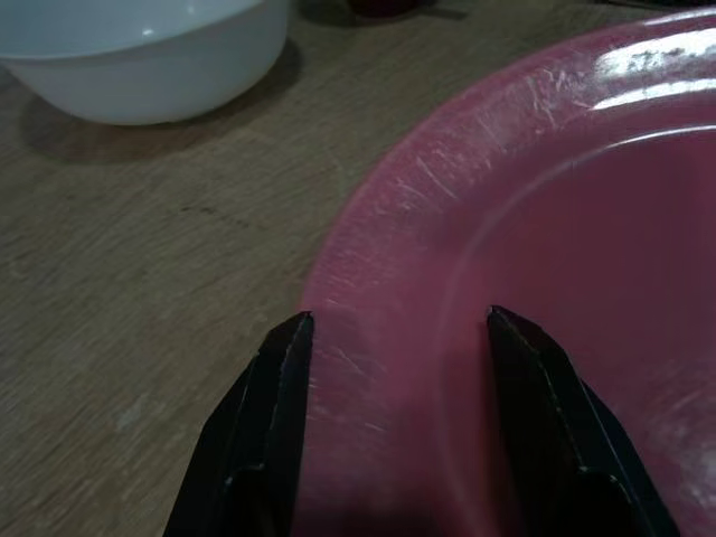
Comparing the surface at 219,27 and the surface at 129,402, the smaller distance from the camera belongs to the surface at 129,402.
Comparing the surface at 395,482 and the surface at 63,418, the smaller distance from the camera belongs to the surface at 395,482.
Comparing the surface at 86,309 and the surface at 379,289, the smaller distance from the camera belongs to the surface at 379,289.
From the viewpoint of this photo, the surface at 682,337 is 10 centimetres away.
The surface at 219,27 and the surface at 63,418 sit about 15 centimetres from each other.
